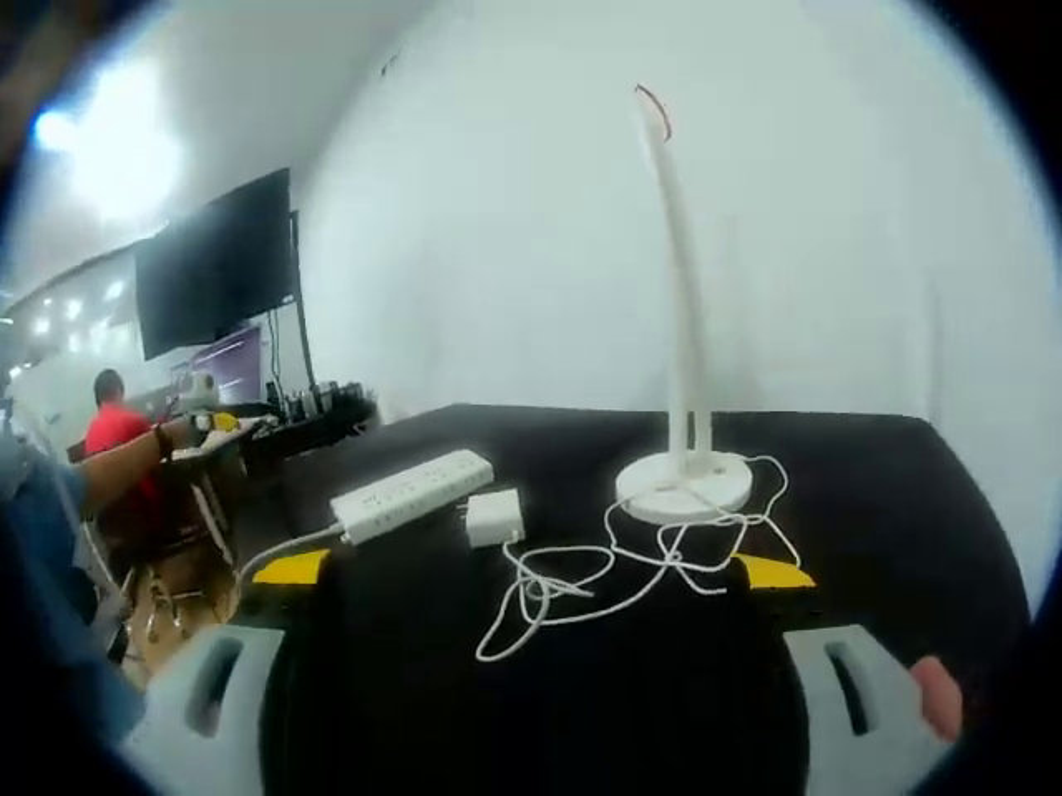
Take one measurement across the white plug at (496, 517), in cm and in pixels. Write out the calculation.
True size: about 5.1 cm
Opposite edges: (465, 523), (521, 514)
Apparent size = sqrt((521 - 465)^2 + (523 - 514)^2) = 57 px
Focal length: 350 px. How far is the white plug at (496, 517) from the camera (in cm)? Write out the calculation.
Distance = focal length * true size / apparent size = 350 * 5.1 / 57 = 31.3 cm
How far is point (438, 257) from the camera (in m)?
0.979
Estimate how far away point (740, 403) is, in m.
0.551
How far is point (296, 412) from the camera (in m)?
1.326
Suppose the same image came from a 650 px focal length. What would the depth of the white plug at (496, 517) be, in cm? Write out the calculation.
Distance = focal length * true size / apparent size = 650 * 5.1 / 57 = 58.2 cm
